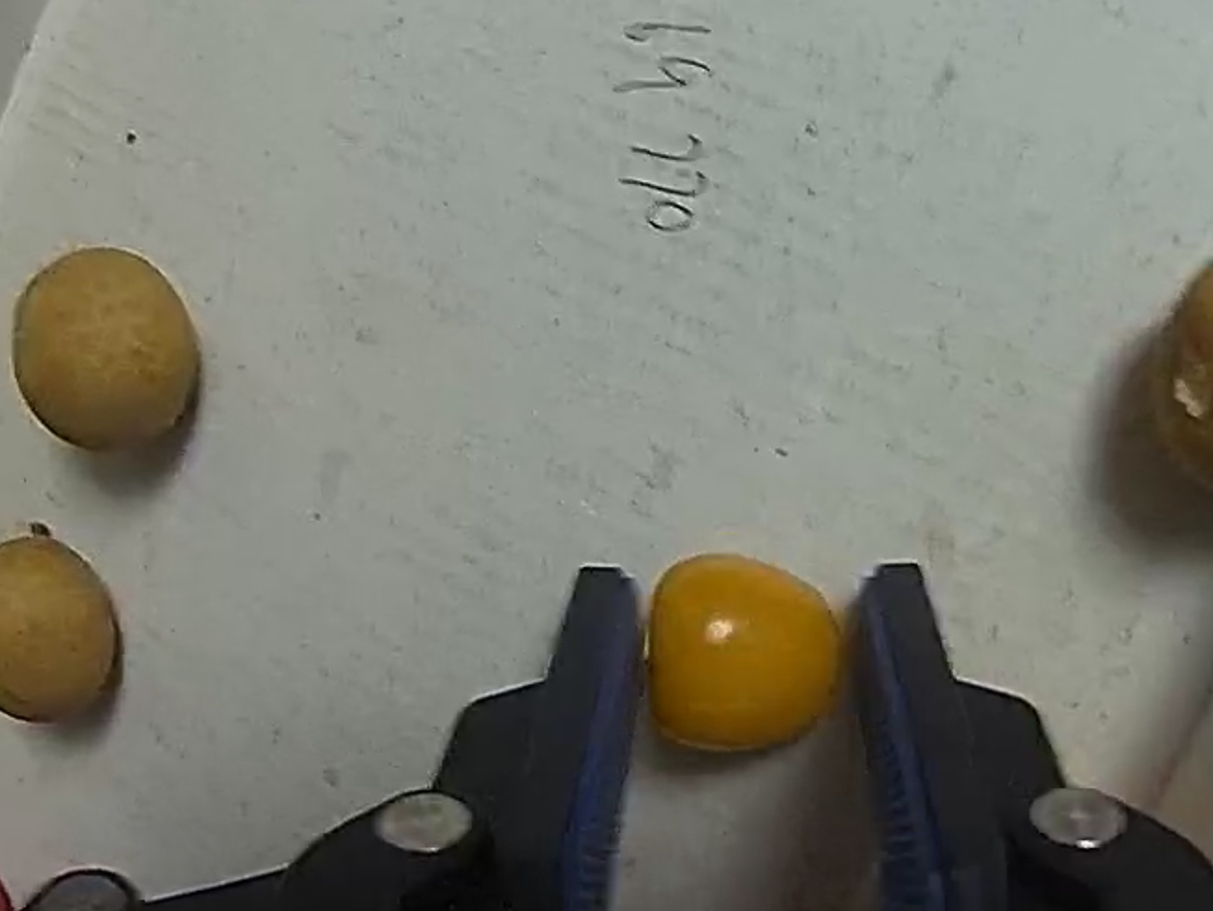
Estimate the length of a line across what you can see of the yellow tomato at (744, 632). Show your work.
Actual size: about 2.1 cm
Edges: (744, 558), (744, 750)
Apparent size = 750 - 558 = 192 px
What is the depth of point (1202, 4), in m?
0.126
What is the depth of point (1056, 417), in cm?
12.6
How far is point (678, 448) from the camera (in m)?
0.133
